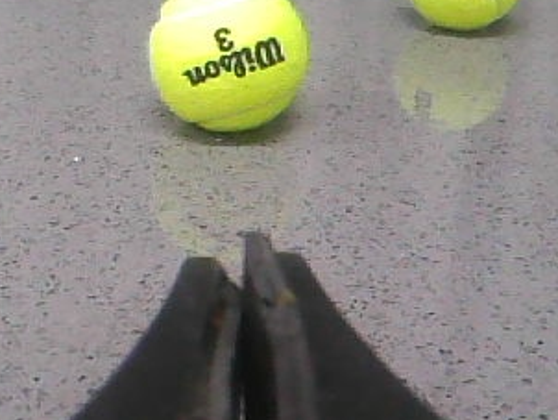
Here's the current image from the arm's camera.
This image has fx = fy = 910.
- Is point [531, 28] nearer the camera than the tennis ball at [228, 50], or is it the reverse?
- The tennis ball at [228, 50].
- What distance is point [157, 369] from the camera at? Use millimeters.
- 86 millimeters.
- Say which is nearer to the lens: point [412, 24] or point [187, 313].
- Point [187, 313].
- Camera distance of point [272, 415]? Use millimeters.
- 84 millimeters.
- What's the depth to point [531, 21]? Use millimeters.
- 545 millimeters.
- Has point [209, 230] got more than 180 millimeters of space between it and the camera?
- Yes.
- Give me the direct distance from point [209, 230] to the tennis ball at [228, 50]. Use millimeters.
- 73 millimeters.
